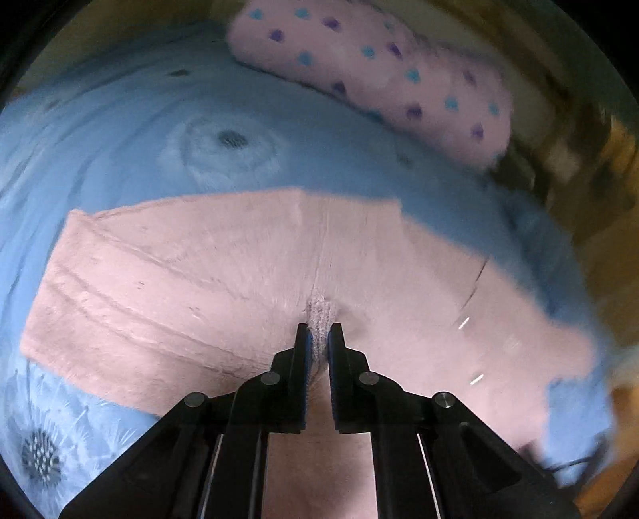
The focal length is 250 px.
<question>Is it the case that the spot at pixel 397,144 lies farther from the camera than the knitted sleeve cuff at pixel 320,315?</question>
<answer>yes</answer>
<question>Judging by depth only, is the spot at pixel 334,246 nearer to the viewer than the spot at pixel 371,142?</question>
<answer>yes</answer>
<question>For this photo, is the spot at pixel 296,418 or the spot at pixel 201,77 closer to the camera?</question>
<answer>the spot at pixel 296,418</answer>
<question>Say whether the spot at pixel 305,168 is located less than 42 cm from the camera that shot this.</question>
<answer>yes</answer>
<question>Quick one: depth of the spot at pixel 180,260?</question>
<answer>16 cm</answer>
